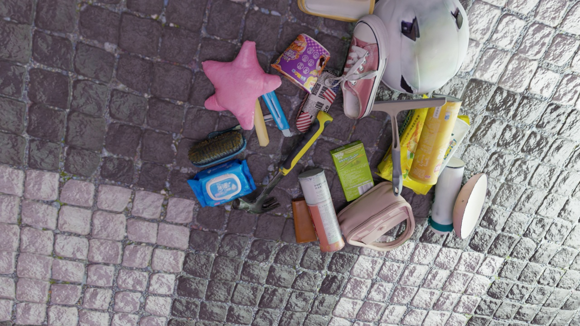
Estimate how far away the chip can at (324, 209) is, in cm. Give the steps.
Edges: (309, 169), (335, 251)
Actual span across the line of sight ~ 22.5 cm
Span in pixels = sqrt((335 - 309)**2 + (251 - 169)**2) = 86 px
Focal length ~ 420 px
Distance = focal length * actual span / span in pixels = 420 * 22.5 / 86 = 109.9 cm
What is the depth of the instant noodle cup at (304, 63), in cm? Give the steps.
Edges: (278, 56), (314, 85)
Actual span across the line of sight ~ 10.3 cm
Span in pixels = sqrt((314 - 278)**2 + (85 - 56)**2) = 46 px
Distance = focal length * actual span / span in pixels = 420 * 10.3 / 46 = 94.0 cm
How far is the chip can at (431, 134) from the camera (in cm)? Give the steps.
Edges: (447, 95), (421, 183)
Actual span across the line of sight ~ 22.1 cm
Span in pixels = sqrt((447 - 421)**2 + (183 - 95)**2) = 92 px
Distance = focal length * actual span / span in pixels = 420 * 22.1 / 92 = 100.9 cm
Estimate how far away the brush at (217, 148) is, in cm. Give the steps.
Edges: (188, 157), (245, 140)
Actual span across the line of sight ~ 14.6 cm
Span in pixels = sqrt((245 - 188)**2 + (157 - 140)**2) = 59 px
Distance = focal length * actual span / span in pixels = 420 * 14.6 / 59 = 103.9 cm
